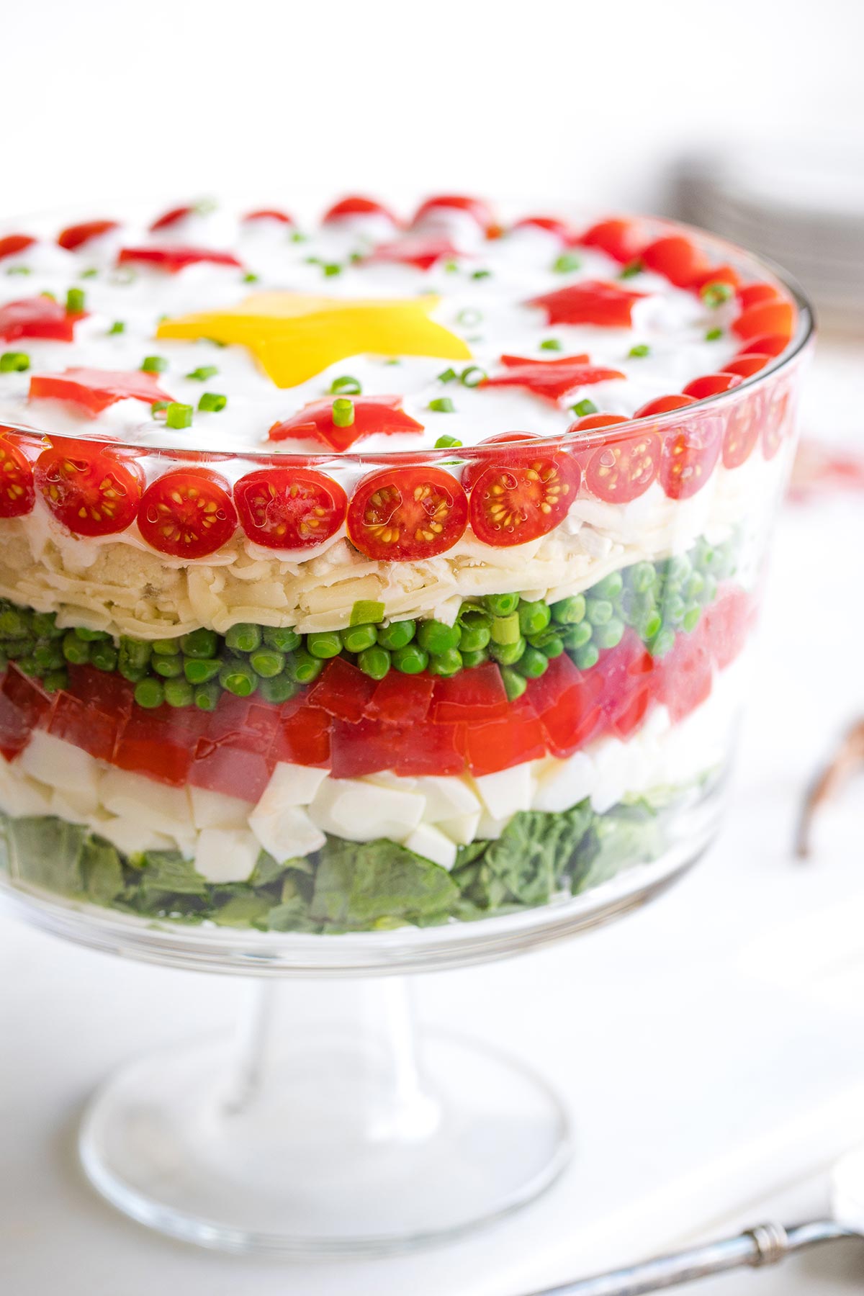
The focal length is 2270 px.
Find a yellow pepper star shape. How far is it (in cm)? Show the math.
Pixel: (320, 330)
Edge pixels: (157, 330), (465, 343)
Span in pixels = sqrt((465 - 157)^2 + (343 - 330)^2) = 308 px
Real span: about 6.6 cm
Distance from the camera = focal length * real span / span in pixels = 2270 * 6.6 / 308 = 48.6 cm
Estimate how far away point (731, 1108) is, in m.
0.519
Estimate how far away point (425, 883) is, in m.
0.424
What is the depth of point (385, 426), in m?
0.428
